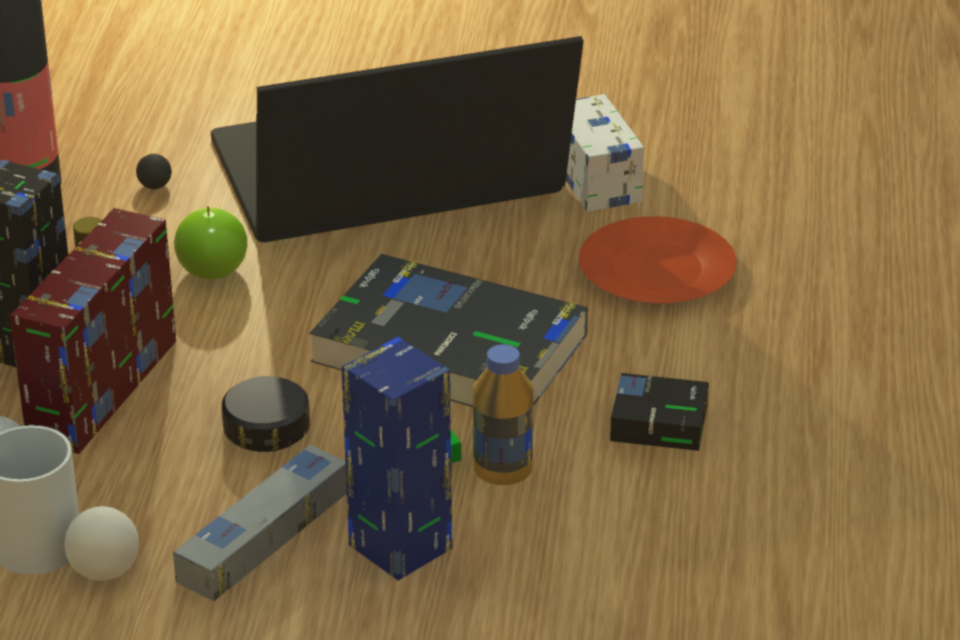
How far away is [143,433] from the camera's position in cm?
254.8

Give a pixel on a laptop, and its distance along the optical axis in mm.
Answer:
[404, 140], 2774 mm

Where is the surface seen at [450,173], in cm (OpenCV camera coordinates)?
(-3.2, -15.9, 283.3)

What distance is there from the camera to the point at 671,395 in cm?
254.5

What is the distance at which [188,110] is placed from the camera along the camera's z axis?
3060mm

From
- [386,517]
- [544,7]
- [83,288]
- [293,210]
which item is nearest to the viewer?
[386,517]

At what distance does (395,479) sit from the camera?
229.8 cm

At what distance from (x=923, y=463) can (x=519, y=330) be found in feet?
1.392

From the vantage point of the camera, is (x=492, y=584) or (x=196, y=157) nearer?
(x=492, y=584)

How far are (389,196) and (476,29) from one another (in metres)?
0.459

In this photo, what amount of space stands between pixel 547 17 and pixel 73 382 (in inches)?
39.39

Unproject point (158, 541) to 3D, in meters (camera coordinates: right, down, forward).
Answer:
(-0.297, 0.205, 2.413)

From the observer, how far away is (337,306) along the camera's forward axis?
2.663 metres

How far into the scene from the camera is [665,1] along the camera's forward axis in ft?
10.756

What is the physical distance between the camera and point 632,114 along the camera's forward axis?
10.002ft

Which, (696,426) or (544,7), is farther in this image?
(544,7)

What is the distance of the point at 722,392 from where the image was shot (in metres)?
2.599

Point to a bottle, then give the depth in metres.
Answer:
(503,419), 2.434 metres

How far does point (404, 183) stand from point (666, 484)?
1.729ft
